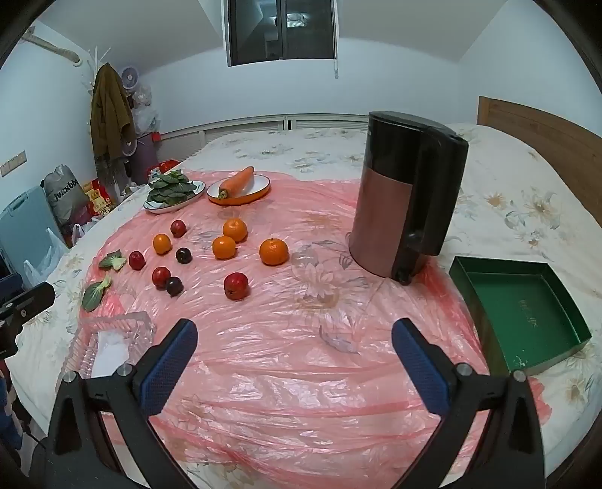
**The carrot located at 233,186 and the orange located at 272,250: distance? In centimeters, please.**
They're about 27.3 cm apart.

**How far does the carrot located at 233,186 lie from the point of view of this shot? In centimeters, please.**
Its depth is about 53.8 cm.

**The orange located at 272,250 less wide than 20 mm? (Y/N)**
N

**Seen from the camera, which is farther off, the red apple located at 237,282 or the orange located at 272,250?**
The orange is the more distant one.

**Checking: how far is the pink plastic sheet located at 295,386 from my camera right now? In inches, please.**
Its depth is about 7.6 in.

